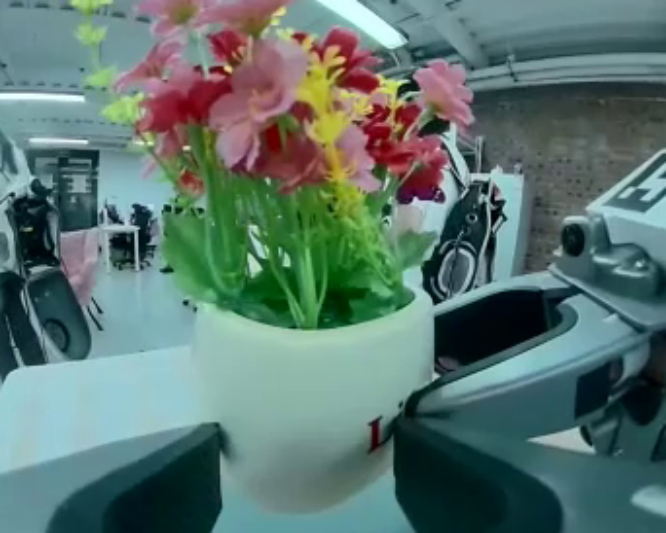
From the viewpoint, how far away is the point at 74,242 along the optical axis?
213.8cm

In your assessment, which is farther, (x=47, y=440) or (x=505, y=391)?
(x=47, y=440)

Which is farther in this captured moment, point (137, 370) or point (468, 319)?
point (137, 370)

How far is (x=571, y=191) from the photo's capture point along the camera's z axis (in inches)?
88.55

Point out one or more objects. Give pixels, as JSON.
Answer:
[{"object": "potted flower", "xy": [312, 376]}, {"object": "red lettering", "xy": [388, 428]}]

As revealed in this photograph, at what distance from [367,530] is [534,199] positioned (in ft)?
10.121

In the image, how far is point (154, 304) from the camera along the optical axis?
2.862 m

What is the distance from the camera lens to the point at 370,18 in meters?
1.760

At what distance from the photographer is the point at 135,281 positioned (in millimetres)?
3663

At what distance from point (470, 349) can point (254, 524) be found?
8.08 inches

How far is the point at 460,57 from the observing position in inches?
97.03

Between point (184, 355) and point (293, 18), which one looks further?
point (293, 18)

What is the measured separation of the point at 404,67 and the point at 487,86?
83.4 centimetres

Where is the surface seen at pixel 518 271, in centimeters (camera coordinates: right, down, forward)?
(161.9, 2.9, 237.5)

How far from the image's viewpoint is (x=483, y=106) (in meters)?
2.731

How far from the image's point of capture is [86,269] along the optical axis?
6.507 feet

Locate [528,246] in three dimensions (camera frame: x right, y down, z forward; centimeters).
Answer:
(185.8, -20.8, 256.6)

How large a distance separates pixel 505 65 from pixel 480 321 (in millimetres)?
3048
